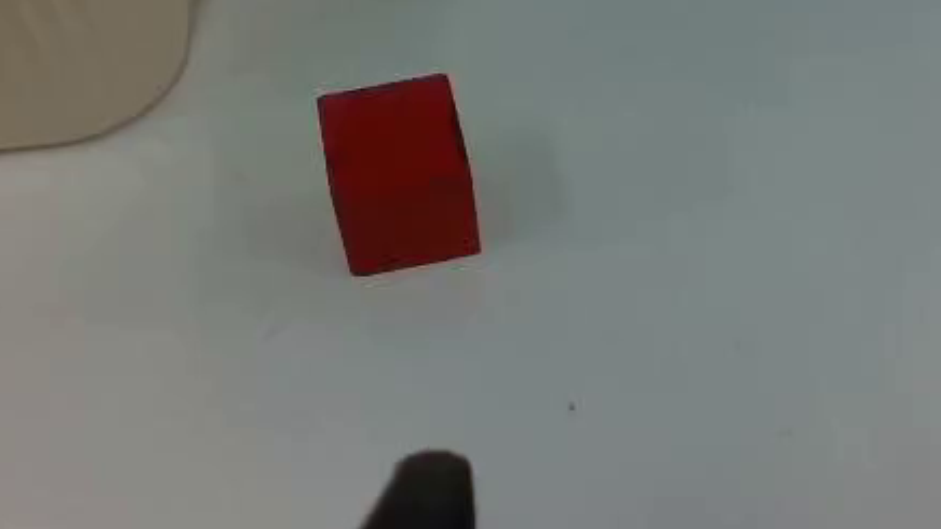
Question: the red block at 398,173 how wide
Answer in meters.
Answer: Around 0.049 meters

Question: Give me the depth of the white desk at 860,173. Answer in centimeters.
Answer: Around 50.5 centimeters

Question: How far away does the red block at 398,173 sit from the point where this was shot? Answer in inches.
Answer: Around 17.7 inches

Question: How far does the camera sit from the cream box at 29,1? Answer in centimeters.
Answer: Around 47.4 centimeters

